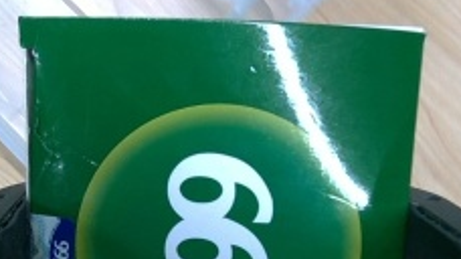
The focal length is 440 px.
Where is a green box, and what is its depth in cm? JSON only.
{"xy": [223, 130], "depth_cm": 8.1}
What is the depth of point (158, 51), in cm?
8.0
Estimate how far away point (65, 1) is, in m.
0.305
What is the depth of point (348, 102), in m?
0.080
